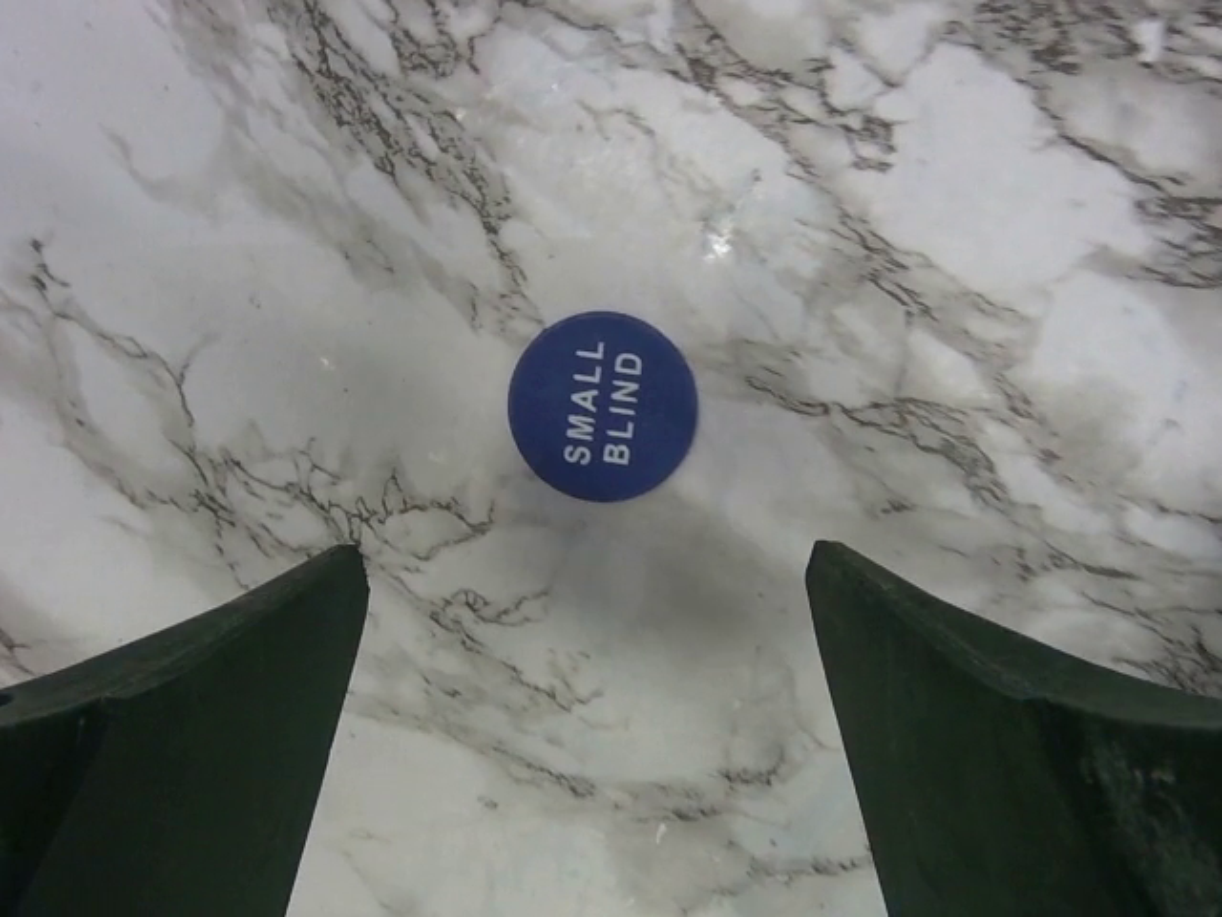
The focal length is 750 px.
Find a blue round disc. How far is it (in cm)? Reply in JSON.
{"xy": [600, 405], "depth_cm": 18.7}
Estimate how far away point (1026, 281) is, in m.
0.169
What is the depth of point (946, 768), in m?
0.089
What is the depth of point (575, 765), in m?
0.212
